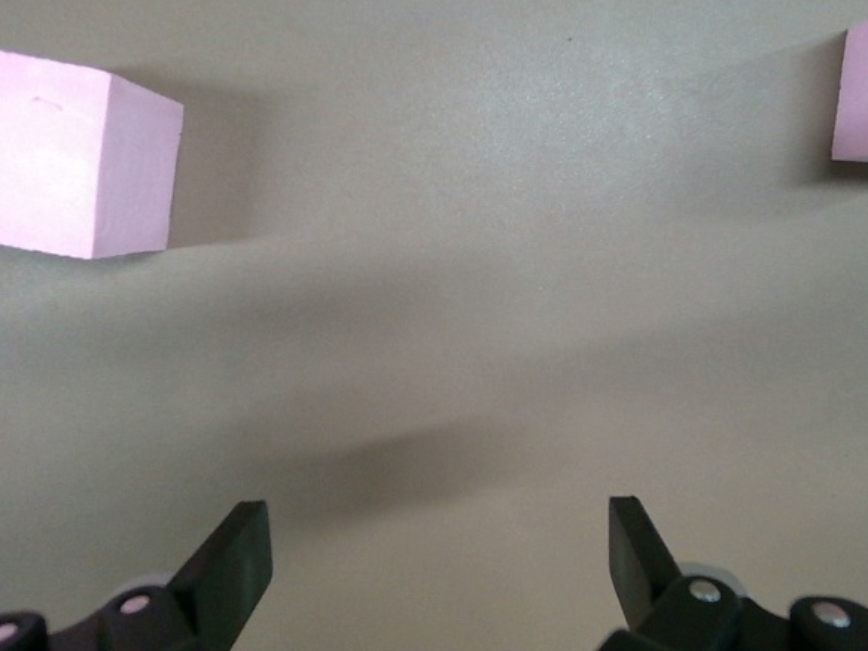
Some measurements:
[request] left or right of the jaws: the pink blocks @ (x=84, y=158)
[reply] left
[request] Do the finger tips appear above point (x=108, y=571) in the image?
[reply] yes
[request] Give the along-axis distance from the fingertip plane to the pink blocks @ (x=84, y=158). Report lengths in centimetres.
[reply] ~3.9 cm
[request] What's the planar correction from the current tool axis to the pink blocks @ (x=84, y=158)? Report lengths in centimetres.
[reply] left: 12.0 cm / up: 10.2 cm
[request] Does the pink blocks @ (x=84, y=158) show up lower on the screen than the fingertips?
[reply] no
